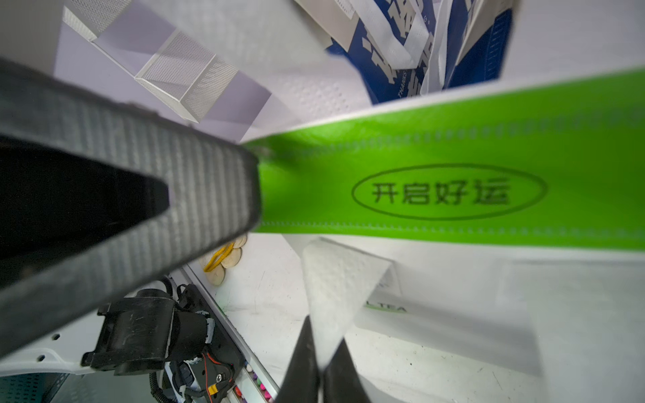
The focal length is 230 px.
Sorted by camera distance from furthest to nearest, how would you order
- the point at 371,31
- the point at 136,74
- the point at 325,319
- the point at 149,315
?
the point at 136,74, the point at 149,315, the point at 371,31, the point at 325,319

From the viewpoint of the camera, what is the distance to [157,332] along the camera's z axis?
0.29 meters

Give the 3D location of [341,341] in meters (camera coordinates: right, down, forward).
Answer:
(0.008, 0.044, 0.074)

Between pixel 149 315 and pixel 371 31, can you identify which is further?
pixel 149 315

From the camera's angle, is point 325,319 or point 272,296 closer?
point 325,319

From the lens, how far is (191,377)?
35.2 cm

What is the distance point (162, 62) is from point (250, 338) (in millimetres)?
514

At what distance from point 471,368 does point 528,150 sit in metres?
0.27

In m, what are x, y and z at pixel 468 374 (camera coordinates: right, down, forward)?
(0.147, 0.162, 0.220)

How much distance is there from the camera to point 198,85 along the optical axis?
1.301 ft

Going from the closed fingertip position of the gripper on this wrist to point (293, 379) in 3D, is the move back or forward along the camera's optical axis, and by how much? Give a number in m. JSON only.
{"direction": "back", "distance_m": 0.033}

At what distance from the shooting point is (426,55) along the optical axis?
30.3 centimetres

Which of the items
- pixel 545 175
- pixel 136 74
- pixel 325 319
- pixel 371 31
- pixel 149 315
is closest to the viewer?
pixel 545 175

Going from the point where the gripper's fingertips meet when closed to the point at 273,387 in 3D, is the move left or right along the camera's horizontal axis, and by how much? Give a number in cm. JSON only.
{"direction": "left", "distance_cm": 6.1}

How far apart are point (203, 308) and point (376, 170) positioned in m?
0.45

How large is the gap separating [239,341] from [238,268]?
111mm

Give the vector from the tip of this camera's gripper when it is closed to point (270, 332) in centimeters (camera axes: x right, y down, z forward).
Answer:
(-7.2, 13.6, 23.7)

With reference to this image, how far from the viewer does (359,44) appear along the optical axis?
8.94 inches

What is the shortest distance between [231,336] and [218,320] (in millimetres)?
37

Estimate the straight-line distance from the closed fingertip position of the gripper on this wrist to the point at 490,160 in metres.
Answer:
0.08

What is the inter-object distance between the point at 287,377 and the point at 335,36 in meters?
0.24

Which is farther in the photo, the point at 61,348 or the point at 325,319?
the point at 61,348

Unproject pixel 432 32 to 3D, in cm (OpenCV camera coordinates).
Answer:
(16.6, -22.2, 32.8)

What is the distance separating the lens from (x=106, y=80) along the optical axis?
420 millimetres

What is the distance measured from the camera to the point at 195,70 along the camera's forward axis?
1.636 ft

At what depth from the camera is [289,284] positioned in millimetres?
352

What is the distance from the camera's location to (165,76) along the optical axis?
46.4 centimetres
